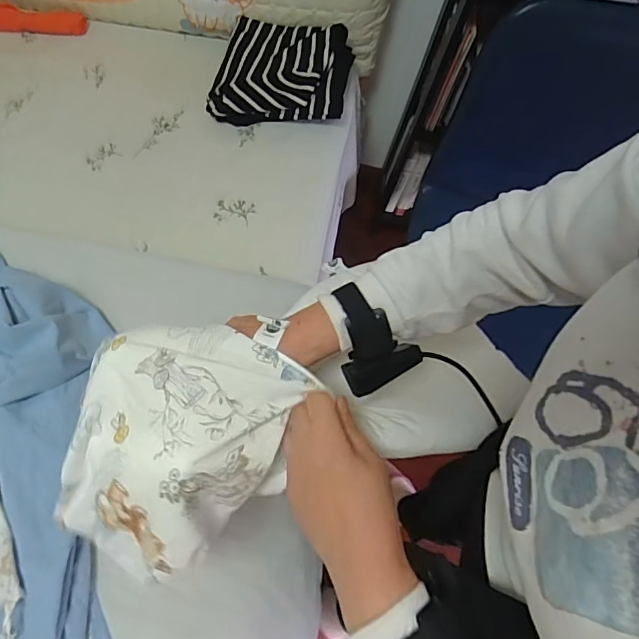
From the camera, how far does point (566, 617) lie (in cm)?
25.2

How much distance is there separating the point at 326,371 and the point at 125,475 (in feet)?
0.715

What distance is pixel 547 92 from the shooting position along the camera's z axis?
91.6 cm

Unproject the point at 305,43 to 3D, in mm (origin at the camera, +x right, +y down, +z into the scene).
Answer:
(-30, -610, 925)

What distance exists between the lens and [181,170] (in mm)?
893

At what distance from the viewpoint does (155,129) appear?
3.070ft

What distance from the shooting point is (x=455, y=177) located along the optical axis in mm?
1120

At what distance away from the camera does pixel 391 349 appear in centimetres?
44.7

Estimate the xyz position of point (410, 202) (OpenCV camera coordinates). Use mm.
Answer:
(269, -373, 1441)

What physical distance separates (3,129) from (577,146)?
1269 millimetres

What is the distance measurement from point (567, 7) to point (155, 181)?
0.792 metres

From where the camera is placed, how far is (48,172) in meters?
0.846

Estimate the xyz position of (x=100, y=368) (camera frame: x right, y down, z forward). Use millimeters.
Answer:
(-209, 46, 415)

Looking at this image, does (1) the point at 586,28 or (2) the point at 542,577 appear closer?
(2) the point at 542,577

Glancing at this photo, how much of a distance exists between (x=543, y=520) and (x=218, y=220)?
733 millimetres

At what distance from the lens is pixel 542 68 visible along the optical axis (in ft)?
2.840

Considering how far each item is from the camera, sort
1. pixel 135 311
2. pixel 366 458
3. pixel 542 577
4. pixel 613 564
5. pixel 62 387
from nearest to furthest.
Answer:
pixel 613 564
pixel 542 577
pixel 366 458
pixel 62 387
pixel 135 311

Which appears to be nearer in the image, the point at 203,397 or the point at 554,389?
the point at 554,389

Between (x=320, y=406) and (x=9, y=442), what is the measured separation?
0.442m

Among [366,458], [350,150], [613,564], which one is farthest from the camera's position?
[350,150]

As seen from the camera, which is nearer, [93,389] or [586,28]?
[93,389]

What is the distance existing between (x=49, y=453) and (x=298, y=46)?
0.912 metres

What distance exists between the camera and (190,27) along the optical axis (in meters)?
1.036
